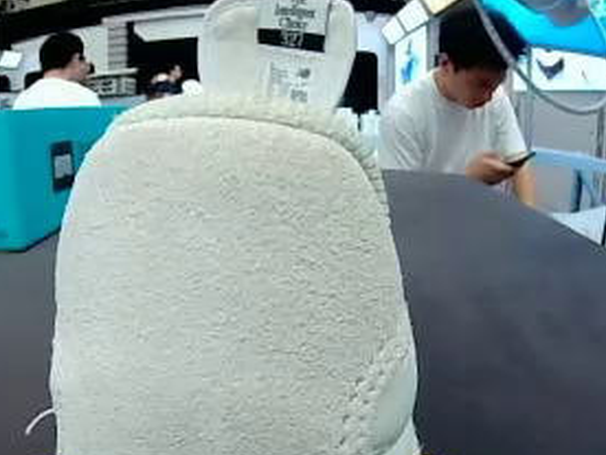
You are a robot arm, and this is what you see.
I want to know how far the surface at (196, 374) is from the camera. -> roughly 0.058m
Identify the one closer to the camera: the surface at (383, 346) or the surface at (576, 390). -> the surface at (383, 346)
How far away does the surface at (38, 115) sit from the point where this was shot? -> roughly 0.412m
